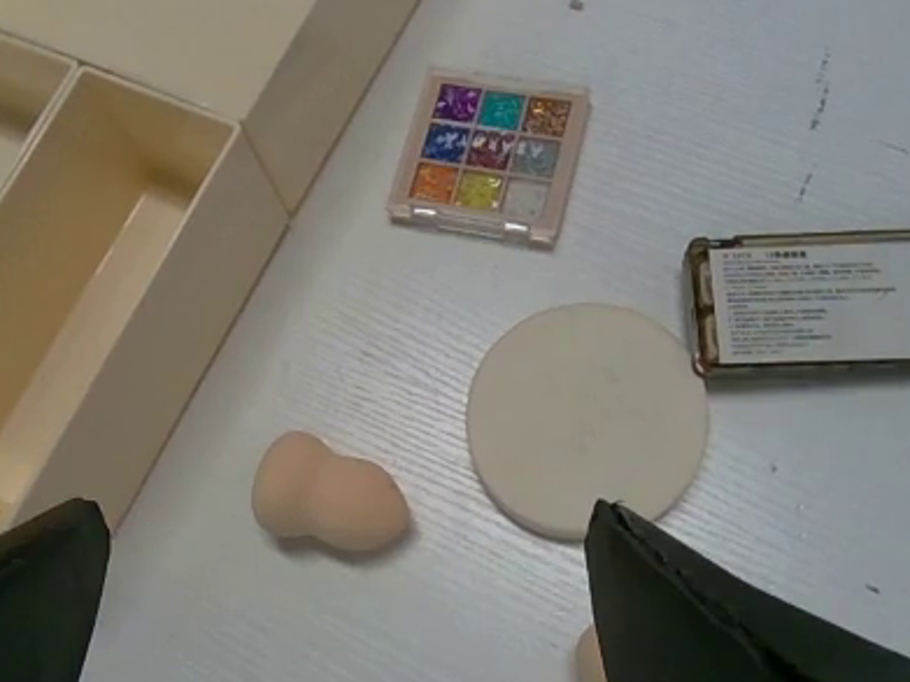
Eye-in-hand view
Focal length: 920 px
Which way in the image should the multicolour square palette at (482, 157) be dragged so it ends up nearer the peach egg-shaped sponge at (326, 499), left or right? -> left
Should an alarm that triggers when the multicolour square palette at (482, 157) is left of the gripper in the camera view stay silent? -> yes
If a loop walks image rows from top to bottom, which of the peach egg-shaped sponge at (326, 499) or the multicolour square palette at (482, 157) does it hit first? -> the multicolour square palette
